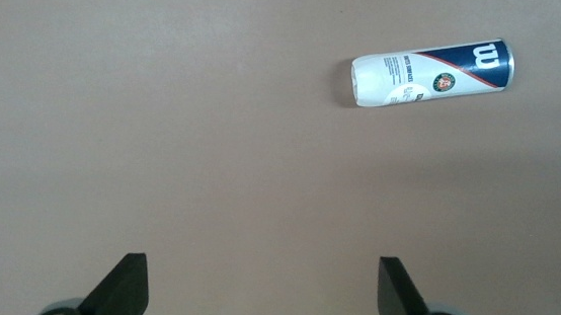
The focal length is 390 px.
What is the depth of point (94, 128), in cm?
64.8
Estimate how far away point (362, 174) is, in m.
0.638
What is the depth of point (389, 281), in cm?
13.3
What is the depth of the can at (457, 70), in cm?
52.4
